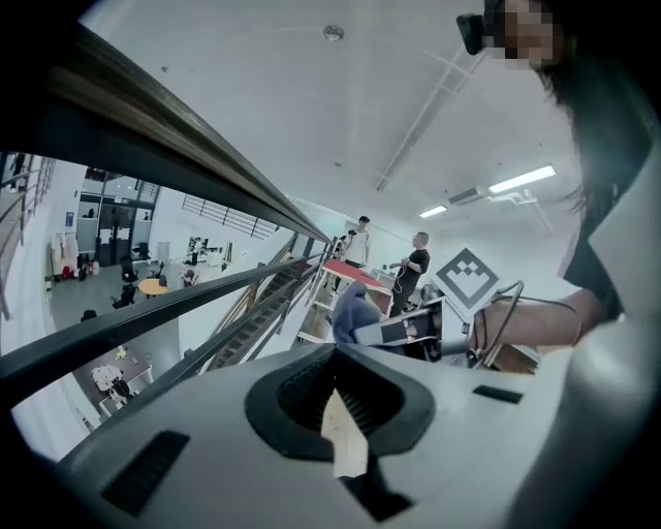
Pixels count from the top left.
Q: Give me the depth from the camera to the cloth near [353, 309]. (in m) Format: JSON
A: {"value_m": 0.20}
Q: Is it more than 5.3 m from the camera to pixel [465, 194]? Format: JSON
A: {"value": false}
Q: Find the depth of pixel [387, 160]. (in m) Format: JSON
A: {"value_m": 3.59}
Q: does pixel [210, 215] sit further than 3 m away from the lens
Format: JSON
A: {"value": true}
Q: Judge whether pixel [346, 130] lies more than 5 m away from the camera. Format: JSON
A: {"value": false}
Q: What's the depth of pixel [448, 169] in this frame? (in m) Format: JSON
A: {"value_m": 2.89}
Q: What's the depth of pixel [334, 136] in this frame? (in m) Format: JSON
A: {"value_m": 3.26}
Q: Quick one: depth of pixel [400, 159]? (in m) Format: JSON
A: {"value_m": 3.26}
